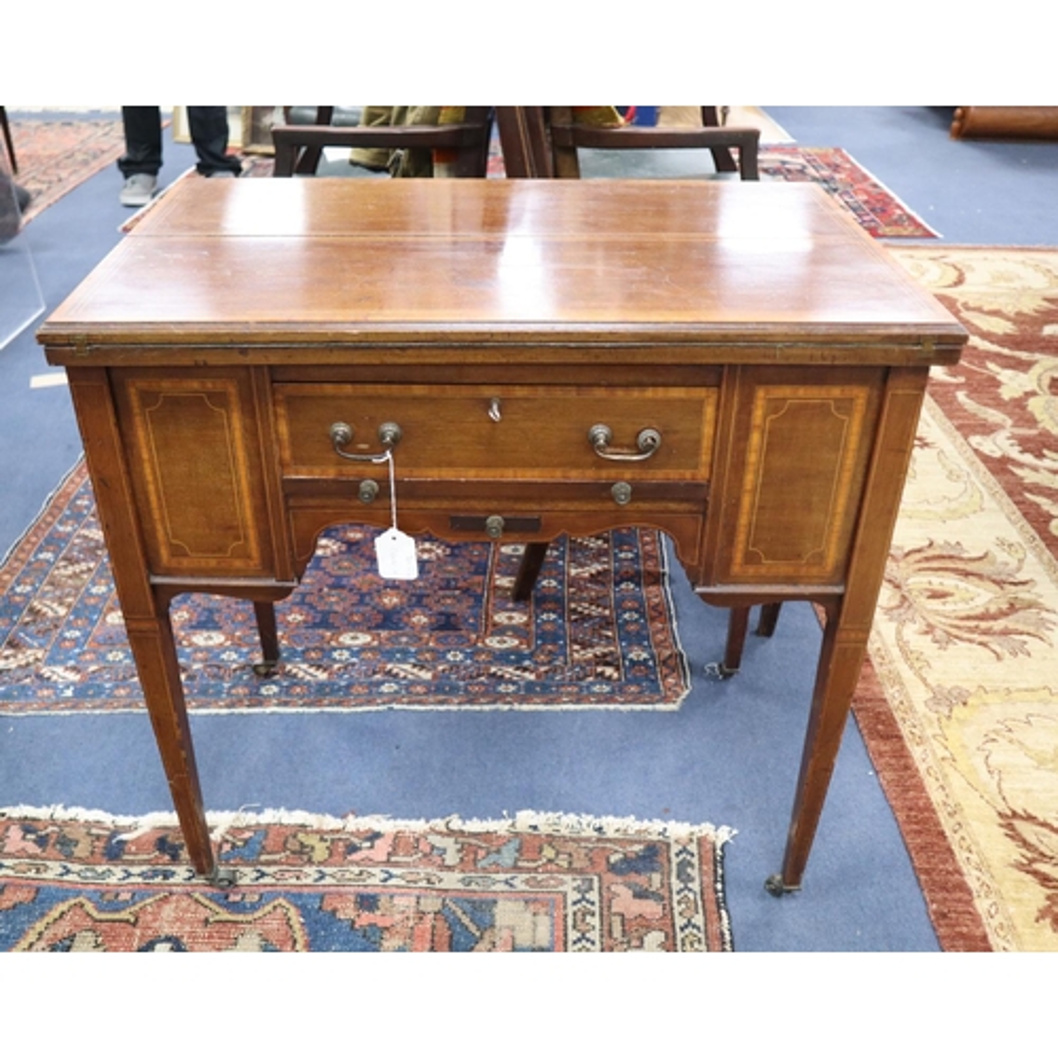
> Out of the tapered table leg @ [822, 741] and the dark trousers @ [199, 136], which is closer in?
The tapered table leg.
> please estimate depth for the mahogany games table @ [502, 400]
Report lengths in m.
1.660 metres.
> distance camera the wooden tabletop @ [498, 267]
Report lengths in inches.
69.5 inches.
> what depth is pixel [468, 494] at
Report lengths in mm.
1716 millimetres.
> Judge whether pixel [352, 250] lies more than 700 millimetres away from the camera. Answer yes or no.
Yes.
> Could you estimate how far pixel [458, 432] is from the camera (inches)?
66.1 inches.
